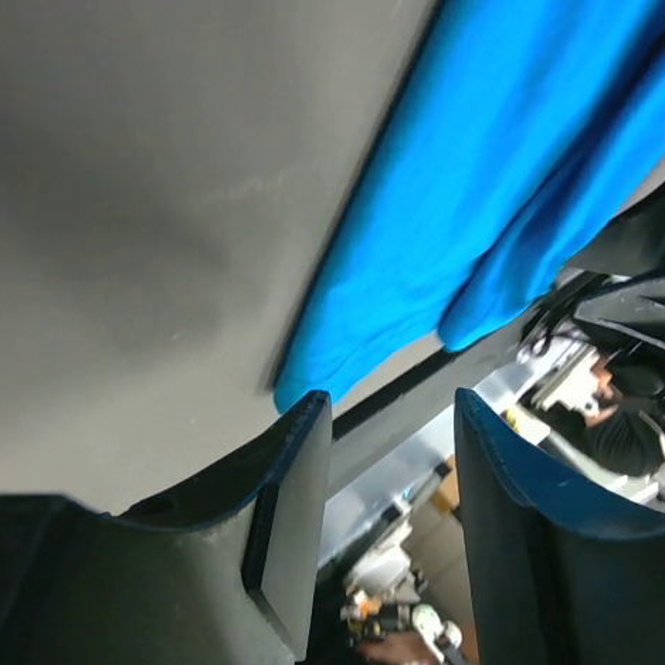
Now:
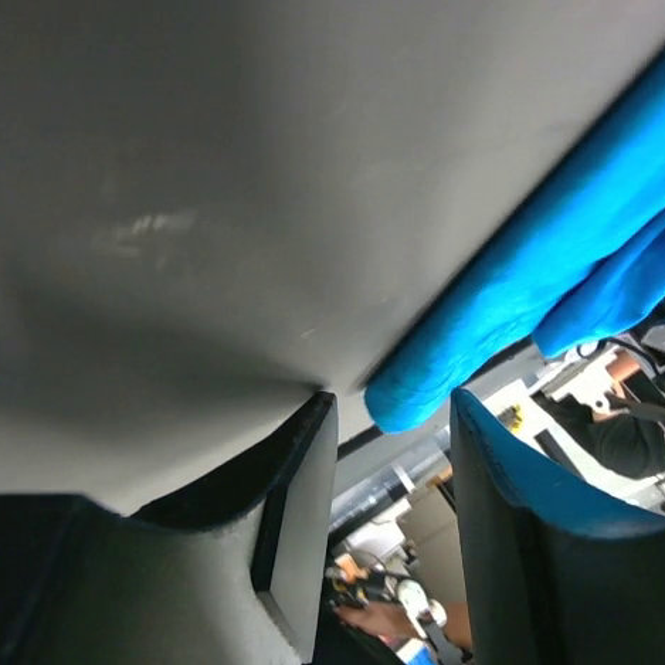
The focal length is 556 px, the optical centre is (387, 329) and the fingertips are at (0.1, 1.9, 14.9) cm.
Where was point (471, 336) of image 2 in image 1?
[349, 333]
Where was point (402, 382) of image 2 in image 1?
[293, 377]
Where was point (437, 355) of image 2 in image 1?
[314, 349]
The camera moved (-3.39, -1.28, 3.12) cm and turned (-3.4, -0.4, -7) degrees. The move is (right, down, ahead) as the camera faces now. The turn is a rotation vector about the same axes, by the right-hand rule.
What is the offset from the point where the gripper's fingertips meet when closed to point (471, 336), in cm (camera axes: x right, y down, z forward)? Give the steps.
Match in image 1: (349, 333)
Lens distortion: small
Corrected for the turn = (349, 333) rotated by (3.4, 0.4, 7) degrees = (355, 296)
Parallax in x = 355 − 471 = -116 px
Pixels from centre = 355 − 387 = -32 px
Depth = (focal length × move right − pixels from centre × move ahead) / parallax = (556 × (-3.39) − (-32) × 3.12) / (-116) = (-1884.84 − (-99.84)) / (-116) = -1785 / (-116) = 15.4 cm
Right of the camera = (x − centre x) × depth / focal length = (471 − 387) × 15.4 / 556 = 2.3 cm
Down from the camera = (y − centre y) × depth / focal length = (336 − 329) × 15.4 / 556 = 0.2 cm
Offset = (right, down, depth) − fingertips = (2.3, 0.2, 15.4) − (0.1, 1.9, 14.9) = (2.2, -1.7, 0.5) cm
Between the fingers? no
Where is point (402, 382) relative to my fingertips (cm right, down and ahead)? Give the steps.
Match in image 1: (293, 377)
Lens distortion: small
Corrected for the turn = (293, 377) rotated by (3.4, 0.4, 7) degrees = (294, 332)
Parallax in x = 294 − 402 = -108 px
Pixels from centre = 294 − 387 = -93 px
Depth = (focal length × move right − pixels from centre × move ahead) / parallax = (556 × (-3.39) − (-93) × 3.12) / (-108) = (-1884.84 − (-290.16)) / (-108) = -1594.68 / (-108) = 14.8 cm
Right of the camera = (x − centre x) × depth / focal length = (402 − 387) × 14.8 / 556 = 0.4 cm
Down from the camera = (y − centre y) × depth / focal length = (382 − 329) × 14.8 / 556 = 1.4 cm
Offset = (right, down, depth) − fingertips = (0.4, 1.4, 14.8) − (0.1, 1.9, 14.9) = (0.3, -0.5, -0.1) cm
Between the fingers? yes
